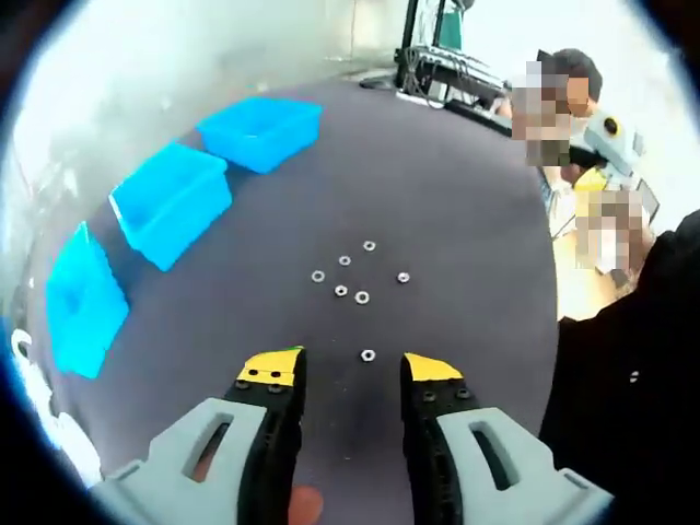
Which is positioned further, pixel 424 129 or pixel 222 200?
pixel 424 129

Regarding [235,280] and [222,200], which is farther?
[222,200]

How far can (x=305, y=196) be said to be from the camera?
0.767 feet

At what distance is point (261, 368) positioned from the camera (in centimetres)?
8.2

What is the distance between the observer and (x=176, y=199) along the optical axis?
15.3 cm

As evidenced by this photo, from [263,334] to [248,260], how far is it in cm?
6.7

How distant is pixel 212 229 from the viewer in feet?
0.661

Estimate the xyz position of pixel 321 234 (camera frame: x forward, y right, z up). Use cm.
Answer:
(20.5, -3.2, 1.6)

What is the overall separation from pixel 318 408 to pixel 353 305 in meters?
0.079

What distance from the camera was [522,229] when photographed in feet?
0.765

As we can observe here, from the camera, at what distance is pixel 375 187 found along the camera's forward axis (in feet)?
0.818

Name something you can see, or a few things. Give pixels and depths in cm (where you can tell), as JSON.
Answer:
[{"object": "dark table", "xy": [459, 208], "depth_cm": 24.1}, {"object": "person", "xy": [569, 120]}]

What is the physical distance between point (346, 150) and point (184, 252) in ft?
0.774

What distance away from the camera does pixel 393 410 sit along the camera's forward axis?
0.124m

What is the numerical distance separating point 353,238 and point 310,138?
7.24 inches

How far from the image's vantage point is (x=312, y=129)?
0.286 m

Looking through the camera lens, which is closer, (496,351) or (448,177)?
(496,351)

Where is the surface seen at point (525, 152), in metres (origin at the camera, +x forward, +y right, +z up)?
(0.392, 0.387, 0.229)
